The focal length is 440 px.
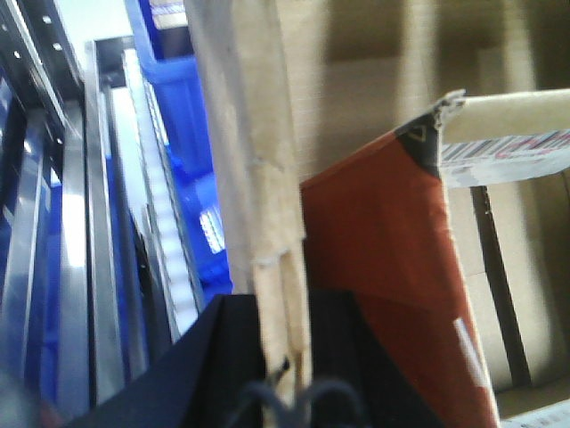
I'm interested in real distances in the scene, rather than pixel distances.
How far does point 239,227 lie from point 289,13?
0.25 m

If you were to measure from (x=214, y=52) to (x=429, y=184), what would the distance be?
0.07 meters

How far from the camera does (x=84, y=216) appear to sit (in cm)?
53.8

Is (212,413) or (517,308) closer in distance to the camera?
(212,413)

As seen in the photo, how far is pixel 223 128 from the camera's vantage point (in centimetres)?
12.3

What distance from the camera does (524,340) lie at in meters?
0.29

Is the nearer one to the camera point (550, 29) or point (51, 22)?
point (550, 29)

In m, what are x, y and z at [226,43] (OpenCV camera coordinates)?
(-0.010, -0.032, 0.093)

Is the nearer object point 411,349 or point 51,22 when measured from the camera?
point 411,349

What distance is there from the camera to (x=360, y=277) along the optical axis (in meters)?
0.19

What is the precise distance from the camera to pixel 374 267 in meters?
0.17

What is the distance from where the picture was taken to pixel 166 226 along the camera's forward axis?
56.1 cm

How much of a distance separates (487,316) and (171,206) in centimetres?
40.2

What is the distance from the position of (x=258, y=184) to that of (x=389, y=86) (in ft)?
0.85

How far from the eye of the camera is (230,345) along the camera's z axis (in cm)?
9.0

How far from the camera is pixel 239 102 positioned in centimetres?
9.1

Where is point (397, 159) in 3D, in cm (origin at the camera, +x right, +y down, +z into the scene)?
(3.8, -1.1, 13.8)
